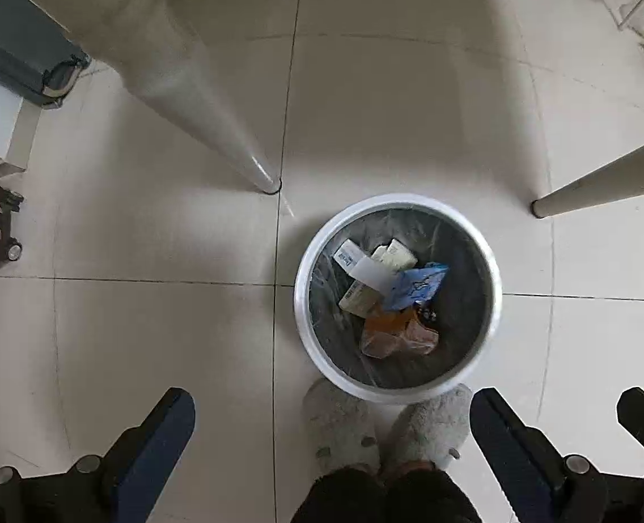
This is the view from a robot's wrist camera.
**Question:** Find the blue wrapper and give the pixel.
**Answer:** <416, 287>

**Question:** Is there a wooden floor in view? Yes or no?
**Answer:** No.

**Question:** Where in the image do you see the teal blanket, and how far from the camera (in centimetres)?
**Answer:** I don't see the teal blanket anywhere in the frame.

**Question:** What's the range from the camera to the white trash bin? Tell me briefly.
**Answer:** Around 38.2 centimeters.

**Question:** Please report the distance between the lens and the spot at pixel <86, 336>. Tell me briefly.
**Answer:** About 67.2 centimeters.

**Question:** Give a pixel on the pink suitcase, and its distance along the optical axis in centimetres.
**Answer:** There isn't a pink suitcase in this view.

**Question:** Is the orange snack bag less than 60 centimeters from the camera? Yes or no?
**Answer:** Yes.

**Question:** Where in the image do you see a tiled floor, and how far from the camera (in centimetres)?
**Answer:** <157, 337>, 66.3 centimeters

